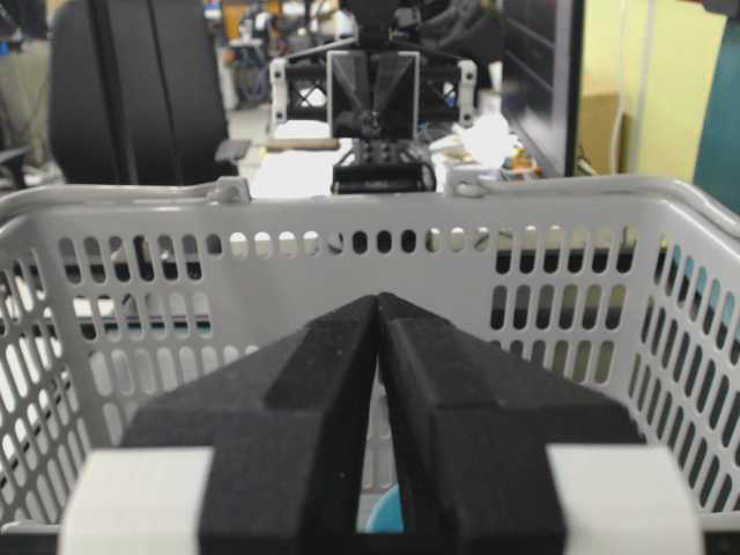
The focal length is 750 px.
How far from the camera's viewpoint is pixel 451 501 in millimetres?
78

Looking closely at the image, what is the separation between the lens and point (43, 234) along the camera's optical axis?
50.2 cm

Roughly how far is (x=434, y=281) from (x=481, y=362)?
0.41 metres

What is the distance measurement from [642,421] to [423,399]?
44.8 centimetres

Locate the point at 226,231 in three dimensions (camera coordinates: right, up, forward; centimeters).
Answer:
(-9.4, 3.8, 50.7)

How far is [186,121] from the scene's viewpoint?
1.75 meters

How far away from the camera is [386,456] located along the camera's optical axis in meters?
0.56

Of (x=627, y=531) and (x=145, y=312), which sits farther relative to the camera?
(x=145, y=312)

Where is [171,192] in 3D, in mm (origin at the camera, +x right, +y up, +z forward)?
(-131, 65, 506)

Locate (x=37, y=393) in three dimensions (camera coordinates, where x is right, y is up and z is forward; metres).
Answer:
(-0.212, -0.068, 0.485)

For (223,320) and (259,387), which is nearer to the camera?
(259,387)

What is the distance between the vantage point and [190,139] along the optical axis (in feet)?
5.79

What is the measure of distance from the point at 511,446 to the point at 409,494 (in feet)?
0.13

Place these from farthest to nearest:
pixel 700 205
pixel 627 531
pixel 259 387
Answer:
pixel 700 205, pixel 259 387, pixel 627 531

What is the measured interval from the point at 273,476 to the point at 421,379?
0.03m

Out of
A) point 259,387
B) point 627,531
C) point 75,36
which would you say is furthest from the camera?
point 75,36

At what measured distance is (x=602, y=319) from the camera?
0.52 meters

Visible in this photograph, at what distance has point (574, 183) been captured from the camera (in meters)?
0.49

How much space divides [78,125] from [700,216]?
1.58 metres

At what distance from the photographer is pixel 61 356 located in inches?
20.51

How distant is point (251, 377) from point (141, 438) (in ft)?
0.07

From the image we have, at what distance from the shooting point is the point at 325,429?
0.08 metres

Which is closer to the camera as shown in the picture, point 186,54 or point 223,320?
point 223,320
